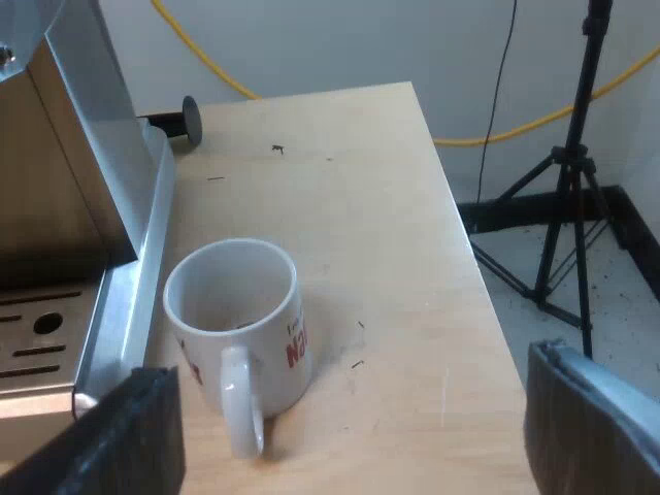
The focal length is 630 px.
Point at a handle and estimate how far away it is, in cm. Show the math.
Pixel: (241, 409)
Endpoints: (228, 348), (252, 457)
Size in pixels = √((252 - 228)² + (457 - 348)²) = 112 px
True size ≈ 6.6 cm
Distance from the camera = focal length × true size / size in pixels = 630 × 6.6 / 112 = 37.1 cm
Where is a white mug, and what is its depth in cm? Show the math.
Pixel: (232, 303)
Endpoints: (207, 246), (288, 407)
Size in pixels = √((288 - 207)² + (407 - 246)²) = 180 px
True size ≈ 12.0 cm
Distance from the camera = focal length × true size / size in pixels = 630 × 12.0 / 180 = 42.0 cm
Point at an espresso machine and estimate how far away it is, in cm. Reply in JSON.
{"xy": [88, 167], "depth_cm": 41.9}
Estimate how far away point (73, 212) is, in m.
0.433
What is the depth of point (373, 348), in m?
0.461
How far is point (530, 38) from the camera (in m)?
1.310
